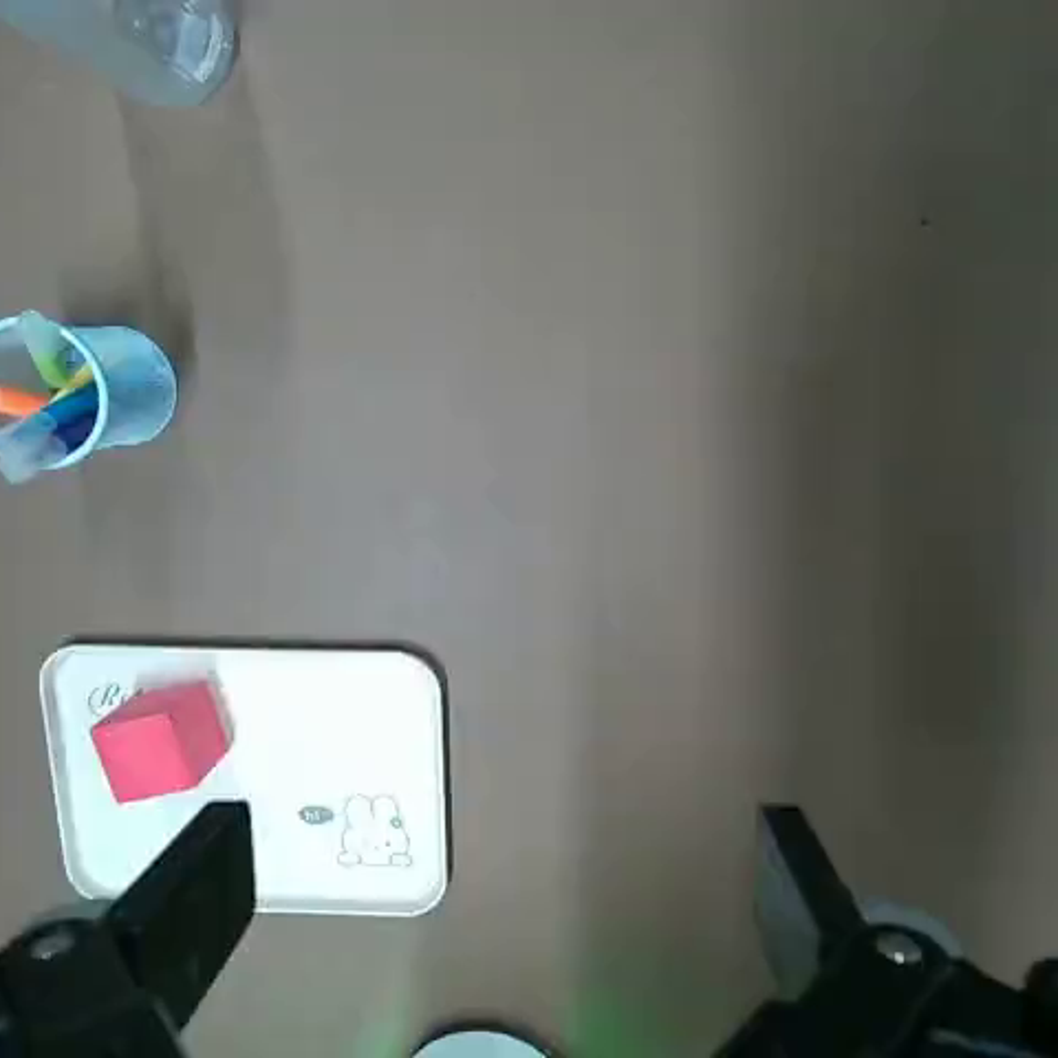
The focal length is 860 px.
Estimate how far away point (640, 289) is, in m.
0.570
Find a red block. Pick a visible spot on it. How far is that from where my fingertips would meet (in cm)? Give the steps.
Where the fingertips would meet: pixel (509, 818), depth ≈ 15.6 cm
Red block: pixel (166, 737), depth ≈ 58.9 cm
Forward = object depth − fingertip depth = 58.9 − 15.6 = 43.3 cm
Right of the fingertips ≈ -26.0 cm
Down from the fingertips ≈ 8.5 cm
Total distance = √(forward² + right² + down²) = √(43.3² + (-26.0)² + 8.5²) = 51.2 cm
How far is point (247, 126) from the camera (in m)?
0.557
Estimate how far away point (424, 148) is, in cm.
55.6
